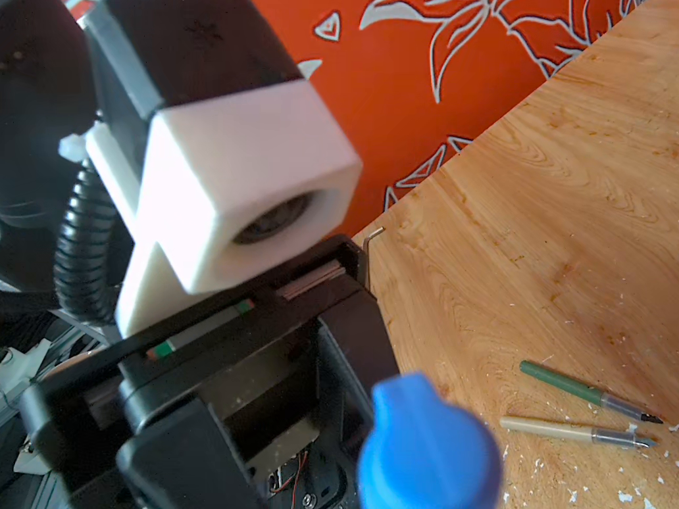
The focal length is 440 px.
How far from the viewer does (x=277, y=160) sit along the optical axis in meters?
0.076

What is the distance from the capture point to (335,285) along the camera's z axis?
0.158 metres

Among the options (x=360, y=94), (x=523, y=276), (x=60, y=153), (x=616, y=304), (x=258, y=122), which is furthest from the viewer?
(x=360, y=94)

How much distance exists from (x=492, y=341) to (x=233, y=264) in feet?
1.331

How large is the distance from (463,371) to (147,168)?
41.7 cm

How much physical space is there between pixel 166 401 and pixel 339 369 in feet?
0.157

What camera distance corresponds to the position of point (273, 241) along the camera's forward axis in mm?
88

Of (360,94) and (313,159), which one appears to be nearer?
(313,159)

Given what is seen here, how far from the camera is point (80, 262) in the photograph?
0.125 m

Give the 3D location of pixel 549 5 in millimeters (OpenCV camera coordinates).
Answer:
(346, -386, 655)

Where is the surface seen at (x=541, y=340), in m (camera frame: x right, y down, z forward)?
(0.196, 0.079, 0.404)

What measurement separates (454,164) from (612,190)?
0.275 meters

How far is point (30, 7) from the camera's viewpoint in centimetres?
13.8

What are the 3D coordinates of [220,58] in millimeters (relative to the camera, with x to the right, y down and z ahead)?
(-20, -32, 81)

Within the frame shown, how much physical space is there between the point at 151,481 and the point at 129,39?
0.301ft

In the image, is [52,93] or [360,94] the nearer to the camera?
[52,93]

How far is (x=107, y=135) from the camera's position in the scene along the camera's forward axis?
0.100 metres

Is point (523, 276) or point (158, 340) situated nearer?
point (158, 340)

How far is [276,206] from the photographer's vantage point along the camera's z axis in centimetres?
7.6

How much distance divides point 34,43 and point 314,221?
0.107 meters

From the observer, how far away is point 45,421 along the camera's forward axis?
12.7cm

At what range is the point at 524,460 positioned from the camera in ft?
1.158

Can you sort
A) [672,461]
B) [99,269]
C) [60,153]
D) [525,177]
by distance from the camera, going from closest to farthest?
[99,269] < [60,153] < [672,461] < [525,177]
